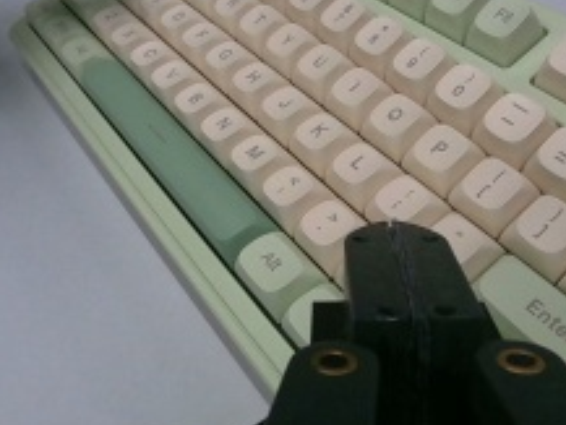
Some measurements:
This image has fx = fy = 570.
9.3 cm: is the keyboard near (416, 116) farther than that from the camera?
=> yes
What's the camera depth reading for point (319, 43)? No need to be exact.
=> approx. 20 cm
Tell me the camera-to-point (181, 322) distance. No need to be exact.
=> approx. 19 cm
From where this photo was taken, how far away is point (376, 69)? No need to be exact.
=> approx. 18 cm
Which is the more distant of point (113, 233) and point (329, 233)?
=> point (113, 233)
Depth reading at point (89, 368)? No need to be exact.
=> approx. 19 cm
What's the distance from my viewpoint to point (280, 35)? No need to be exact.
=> approx. 21 cm
